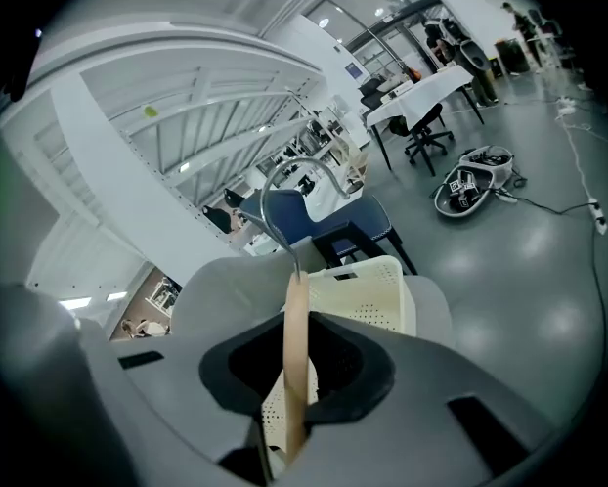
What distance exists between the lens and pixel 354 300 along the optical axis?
337 millimetres

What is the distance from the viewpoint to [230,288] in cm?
37.5

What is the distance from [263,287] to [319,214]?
100.7cm

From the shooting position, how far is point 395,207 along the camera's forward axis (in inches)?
46.53

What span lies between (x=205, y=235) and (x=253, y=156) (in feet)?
3.786

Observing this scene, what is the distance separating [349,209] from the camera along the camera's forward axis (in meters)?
0.770

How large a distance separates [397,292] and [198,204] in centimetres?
136.6

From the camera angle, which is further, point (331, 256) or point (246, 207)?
point (246, 207)

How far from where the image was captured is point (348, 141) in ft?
12.381

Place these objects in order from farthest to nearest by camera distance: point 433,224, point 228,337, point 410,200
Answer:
point 410,200
point 433,224
point 228,337

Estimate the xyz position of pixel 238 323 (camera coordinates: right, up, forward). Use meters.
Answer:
(-0.181, -0.221, 0.360)

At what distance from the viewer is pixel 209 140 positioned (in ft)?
3.558

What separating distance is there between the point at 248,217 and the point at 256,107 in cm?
149.5

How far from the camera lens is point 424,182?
106.2cm

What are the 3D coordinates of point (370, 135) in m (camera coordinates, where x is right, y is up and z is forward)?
(1.940, 3.114, 3.475)

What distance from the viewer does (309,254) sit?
1.263 ft

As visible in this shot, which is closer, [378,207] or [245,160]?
[378,207]
